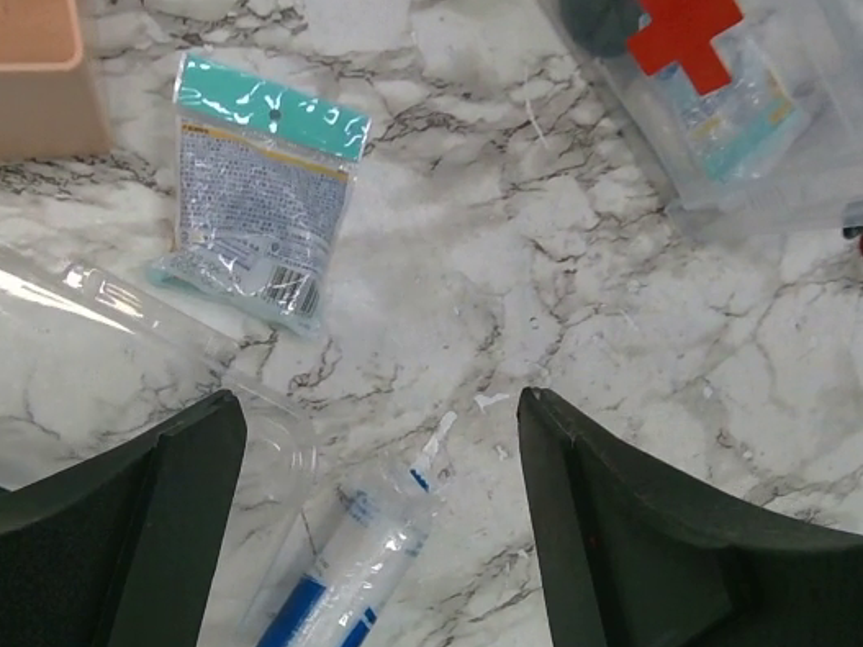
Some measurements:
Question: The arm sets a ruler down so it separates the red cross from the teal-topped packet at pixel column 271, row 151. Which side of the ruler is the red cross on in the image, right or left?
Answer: Right.

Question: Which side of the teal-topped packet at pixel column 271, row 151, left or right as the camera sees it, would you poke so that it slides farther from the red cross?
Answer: Right.

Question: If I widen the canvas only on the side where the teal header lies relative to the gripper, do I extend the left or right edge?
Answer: Left.

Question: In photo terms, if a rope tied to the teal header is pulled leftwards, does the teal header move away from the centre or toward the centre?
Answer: Away from the centre.

